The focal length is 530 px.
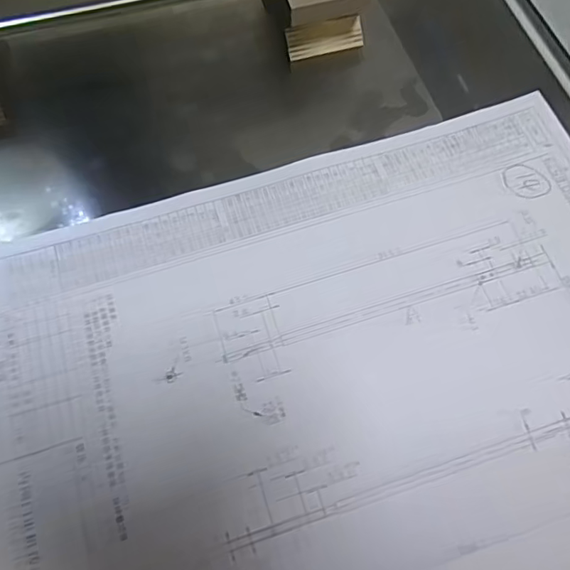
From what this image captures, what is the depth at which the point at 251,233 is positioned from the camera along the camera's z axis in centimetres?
22.6

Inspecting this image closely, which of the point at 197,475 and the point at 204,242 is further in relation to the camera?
the point at 204,242

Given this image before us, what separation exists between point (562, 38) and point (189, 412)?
0.257m

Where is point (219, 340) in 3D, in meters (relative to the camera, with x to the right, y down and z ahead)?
(-0.026, 0.021, 0.208)

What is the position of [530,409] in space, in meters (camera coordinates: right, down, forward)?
(0.089, 0.044, 0.200)

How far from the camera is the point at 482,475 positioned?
0.197 metres

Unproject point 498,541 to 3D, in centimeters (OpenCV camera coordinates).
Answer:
(7.6, 9.1, 20.0)

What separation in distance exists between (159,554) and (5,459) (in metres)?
0.065

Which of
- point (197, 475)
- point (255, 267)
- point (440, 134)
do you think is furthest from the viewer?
point (440, 134)

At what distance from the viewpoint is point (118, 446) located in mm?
194

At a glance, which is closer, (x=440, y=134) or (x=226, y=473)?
(x=226, y=473)

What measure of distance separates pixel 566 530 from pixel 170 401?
15.1cm

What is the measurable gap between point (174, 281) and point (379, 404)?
9.4 centimetres

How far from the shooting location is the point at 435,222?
22.7 cm

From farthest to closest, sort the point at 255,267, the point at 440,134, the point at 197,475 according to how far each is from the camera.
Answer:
the point at 440,134, the point at 255,267, the point at 197,475

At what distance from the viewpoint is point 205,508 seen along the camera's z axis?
0.188 metres

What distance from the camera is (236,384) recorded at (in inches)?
7.92

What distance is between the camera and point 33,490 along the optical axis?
0.620ft

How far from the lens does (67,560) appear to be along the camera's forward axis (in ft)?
0.598

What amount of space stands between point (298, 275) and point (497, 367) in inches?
3.26

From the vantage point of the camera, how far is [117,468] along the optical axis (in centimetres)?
19.1

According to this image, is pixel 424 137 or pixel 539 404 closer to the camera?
pixel 539 404

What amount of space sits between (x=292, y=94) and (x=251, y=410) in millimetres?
151
